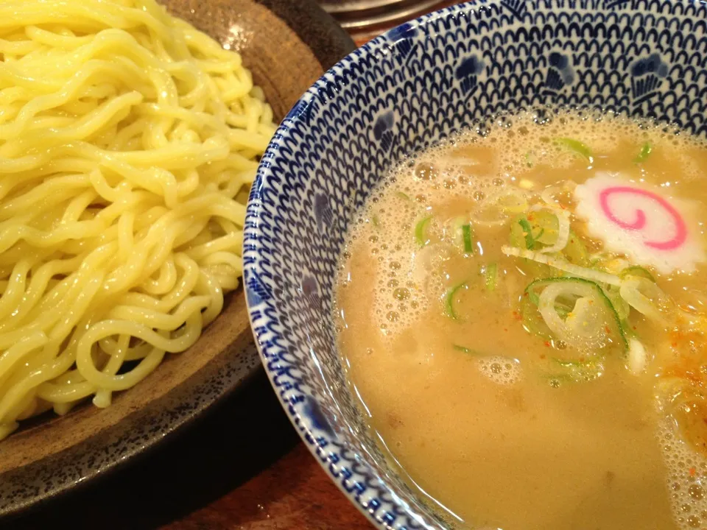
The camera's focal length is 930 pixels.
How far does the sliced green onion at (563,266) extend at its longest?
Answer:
1.4 inches
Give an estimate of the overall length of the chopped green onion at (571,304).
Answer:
1.2 inches
